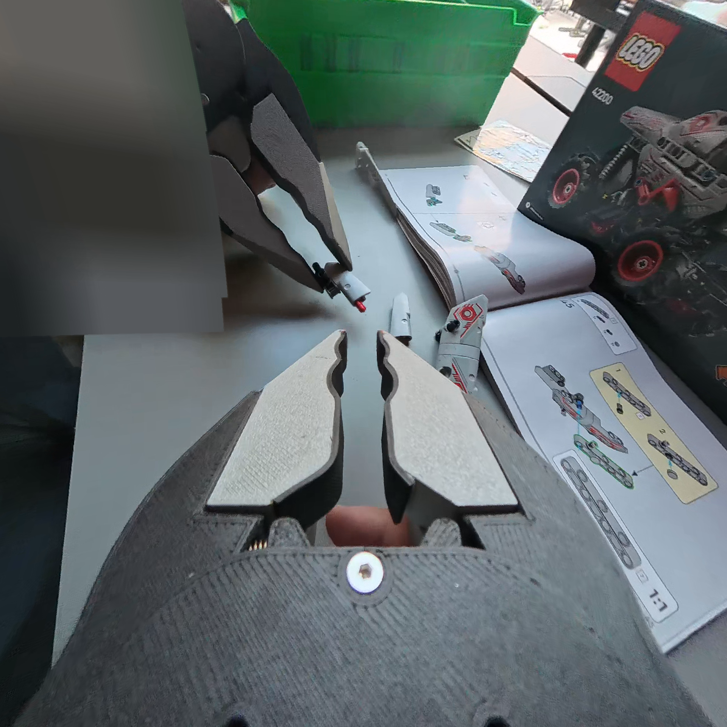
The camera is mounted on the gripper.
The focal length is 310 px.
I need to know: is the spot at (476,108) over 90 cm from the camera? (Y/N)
N

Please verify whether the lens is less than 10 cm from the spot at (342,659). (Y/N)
Y

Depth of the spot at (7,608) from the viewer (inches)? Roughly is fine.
approximately 6 in

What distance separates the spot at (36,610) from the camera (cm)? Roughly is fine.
approximately 15 cm

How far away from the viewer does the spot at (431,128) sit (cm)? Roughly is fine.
approximately 38 cm

